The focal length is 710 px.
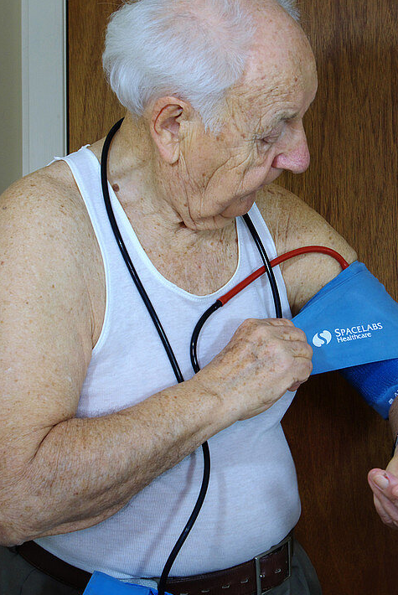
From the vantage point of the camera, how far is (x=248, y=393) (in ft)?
2.94

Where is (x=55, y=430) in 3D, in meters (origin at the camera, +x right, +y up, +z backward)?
(-0.17, -0.15, -0.82)

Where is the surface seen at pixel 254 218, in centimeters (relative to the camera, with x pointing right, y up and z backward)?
(9, 12, -113)

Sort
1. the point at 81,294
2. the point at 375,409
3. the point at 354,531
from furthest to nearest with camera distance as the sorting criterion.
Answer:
the point at 354,531, the point at 375,409, the point at 81,294

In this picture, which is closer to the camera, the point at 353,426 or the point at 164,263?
the point at 164,263

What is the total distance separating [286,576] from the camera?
3.45 ft

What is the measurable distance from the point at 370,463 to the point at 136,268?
28.7 inches

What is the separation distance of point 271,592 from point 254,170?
611 mm

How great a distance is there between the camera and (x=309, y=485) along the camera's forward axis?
143cm

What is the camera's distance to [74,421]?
0.84m

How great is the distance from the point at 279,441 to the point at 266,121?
0.49 meters

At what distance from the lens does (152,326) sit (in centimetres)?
95

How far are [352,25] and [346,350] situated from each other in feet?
2.27

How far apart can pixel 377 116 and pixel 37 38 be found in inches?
28.5

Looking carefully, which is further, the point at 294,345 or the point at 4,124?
the point at 4,124

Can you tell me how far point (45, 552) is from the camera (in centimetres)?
100

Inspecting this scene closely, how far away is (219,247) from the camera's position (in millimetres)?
1074

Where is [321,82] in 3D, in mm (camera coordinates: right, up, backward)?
(240, 419, -1412)

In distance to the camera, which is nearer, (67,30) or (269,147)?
(269,147)

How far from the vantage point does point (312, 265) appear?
114cm

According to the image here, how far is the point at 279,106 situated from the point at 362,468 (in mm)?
796

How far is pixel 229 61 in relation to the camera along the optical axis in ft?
2.96

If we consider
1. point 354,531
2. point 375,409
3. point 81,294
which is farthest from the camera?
point 354,531
